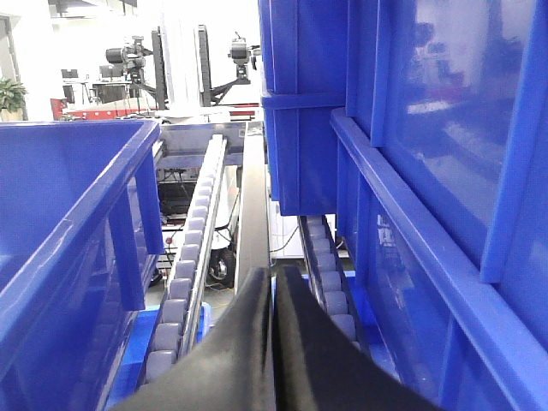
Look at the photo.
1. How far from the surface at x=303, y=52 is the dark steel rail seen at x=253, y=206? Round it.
About 9 in.
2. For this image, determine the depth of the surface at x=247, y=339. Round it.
About 3 in.
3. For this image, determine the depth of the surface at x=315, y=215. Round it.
About 24 in.
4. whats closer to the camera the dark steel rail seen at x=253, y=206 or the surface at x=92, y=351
The surface at x=92, y=351.
